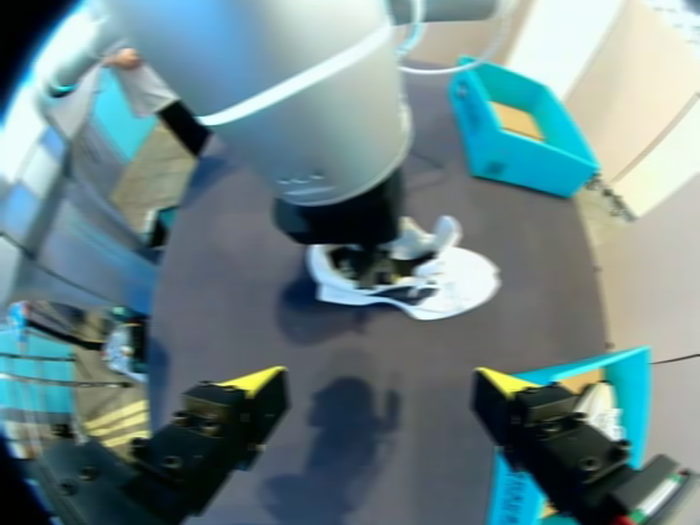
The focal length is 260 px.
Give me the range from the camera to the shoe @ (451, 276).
348 mm.
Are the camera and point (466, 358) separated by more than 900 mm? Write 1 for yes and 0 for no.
0
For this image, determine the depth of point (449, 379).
355 mm.
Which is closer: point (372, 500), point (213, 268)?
Point (372, 500).
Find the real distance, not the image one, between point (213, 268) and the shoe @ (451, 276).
400 mm.
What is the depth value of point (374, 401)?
347 mm.
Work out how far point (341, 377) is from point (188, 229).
409 mm.
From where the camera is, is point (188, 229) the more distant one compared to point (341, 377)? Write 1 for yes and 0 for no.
1
